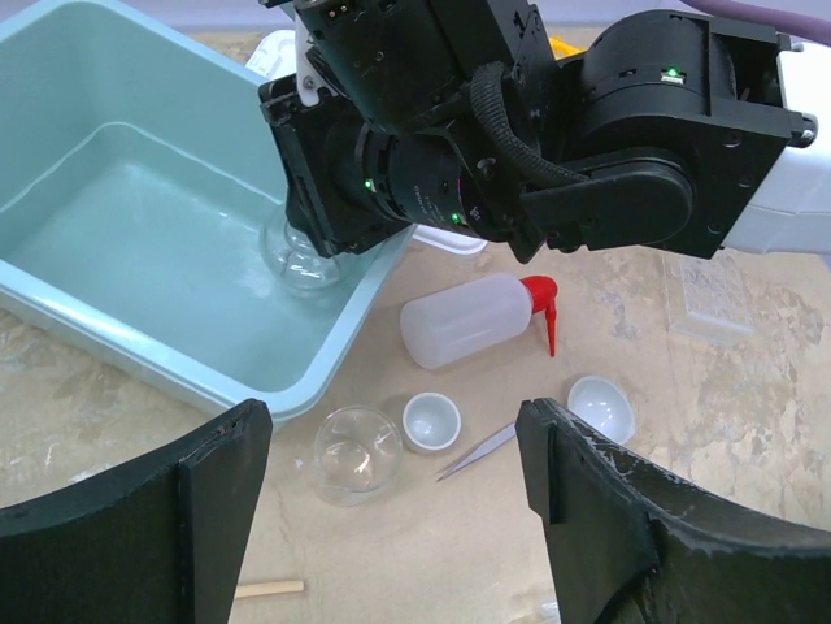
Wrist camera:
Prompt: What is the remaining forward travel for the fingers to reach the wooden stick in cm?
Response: 3.1 cm.

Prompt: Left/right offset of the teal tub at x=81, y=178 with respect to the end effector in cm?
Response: Left by 27.5 cm.

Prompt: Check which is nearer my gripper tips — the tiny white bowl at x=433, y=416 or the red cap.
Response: The tiny white bowl.

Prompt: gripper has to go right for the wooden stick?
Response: No.

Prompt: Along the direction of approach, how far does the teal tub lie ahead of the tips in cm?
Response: 30.3 cm.

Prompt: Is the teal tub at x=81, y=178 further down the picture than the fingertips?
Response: No.

